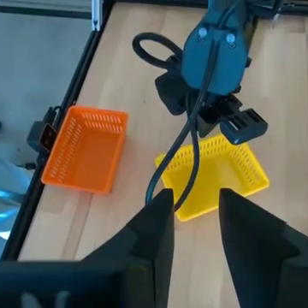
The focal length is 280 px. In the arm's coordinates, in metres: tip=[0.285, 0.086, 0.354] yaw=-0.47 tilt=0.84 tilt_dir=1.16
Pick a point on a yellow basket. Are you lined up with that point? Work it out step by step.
Yellow basket: at (214, 174)
Spot straight below the gripper: (187, 271)
Error right in the image ≈ 0.054 m
Error up in the image ≈ 0.162 m
Image right, in the arm's axes = (cos(yaw), sin(yaw)) = (cos(-0.47), sin(-0.47)) = (0.892, -0.453)
Image up, in the arm's axes = (-sin(yaw), cos(yaw)) = (0.453, 0.892)
Move = error right × image right + error up × image up = 0.054 × (0.892, -0.453) + 0.162 × (0.453, 0.892) = (0.122, 0.120) m
Target = tip + move = (0.285, 0.086) + (0.122, 0.120) = (0.407, 0.206) m
Length of the move = √(0.122² + 0.120²) = 0.171 m
Lined up (within 0.02 m)? 0.171 ≥ 0.02, so no
